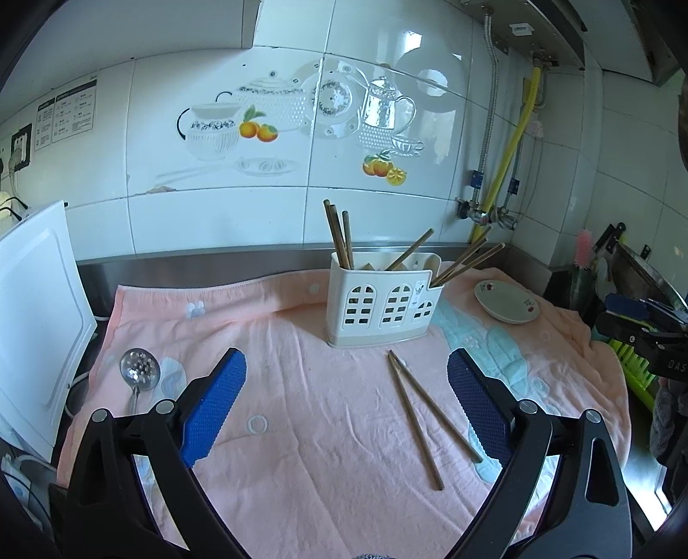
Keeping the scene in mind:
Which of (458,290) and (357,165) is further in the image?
(458,290)

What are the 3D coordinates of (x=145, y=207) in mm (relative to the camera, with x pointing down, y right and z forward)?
(-120, -342, 341)

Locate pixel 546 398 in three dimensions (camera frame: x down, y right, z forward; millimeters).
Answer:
(213, 353, 332)

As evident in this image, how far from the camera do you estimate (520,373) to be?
0.388 m

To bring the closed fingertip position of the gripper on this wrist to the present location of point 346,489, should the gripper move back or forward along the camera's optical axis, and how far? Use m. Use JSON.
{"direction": "forward", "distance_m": 0.084}

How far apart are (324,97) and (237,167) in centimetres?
18.6

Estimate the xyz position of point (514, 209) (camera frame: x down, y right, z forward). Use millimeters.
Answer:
(-208, 505, 665)

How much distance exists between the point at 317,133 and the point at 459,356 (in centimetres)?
41.7

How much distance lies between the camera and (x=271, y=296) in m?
0.452

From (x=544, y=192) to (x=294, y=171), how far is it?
2.262 feet

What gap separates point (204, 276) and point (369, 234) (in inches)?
12.94

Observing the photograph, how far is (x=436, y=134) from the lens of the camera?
0.472 meters

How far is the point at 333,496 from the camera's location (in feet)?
0.677

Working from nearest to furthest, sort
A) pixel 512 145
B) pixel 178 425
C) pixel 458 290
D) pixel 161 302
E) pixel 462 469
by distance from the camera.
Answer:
pixel 178 425
pixel 462 469
pixel 161 302
pixel 512 145
pixel 458 290

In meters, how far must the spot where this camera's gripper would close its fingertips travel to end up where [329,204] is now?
0.205

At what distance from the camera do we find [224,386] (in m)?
0.089

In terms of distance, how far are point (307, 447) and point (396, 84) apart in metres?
0.588

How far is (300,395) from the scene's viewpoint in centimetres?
32.5

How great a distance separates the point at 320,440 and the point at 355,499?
8.5 centimetres

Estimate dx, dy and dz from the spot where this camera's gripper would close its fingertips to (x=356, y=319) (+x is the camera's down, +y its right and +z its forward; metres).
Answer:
(0.028, 0.014, 0.270)

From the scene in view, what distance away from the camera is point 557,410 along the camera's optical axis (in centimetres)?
30.4

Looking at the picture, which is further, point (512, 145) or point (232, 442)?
point (512, 145)

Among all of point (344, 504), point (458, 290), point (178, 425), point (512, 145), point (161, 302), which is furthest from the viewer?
point (458, 290)

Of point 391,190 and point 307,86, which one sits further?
point 391,190

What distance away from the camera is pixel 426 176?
0.513 metres

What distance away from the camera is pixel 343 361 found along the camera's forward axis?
39.3 cm

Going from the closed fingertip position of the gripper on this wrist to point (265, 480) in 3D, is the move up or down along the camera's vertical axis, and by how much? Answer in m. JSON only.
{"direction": "down", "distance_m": 0.179}
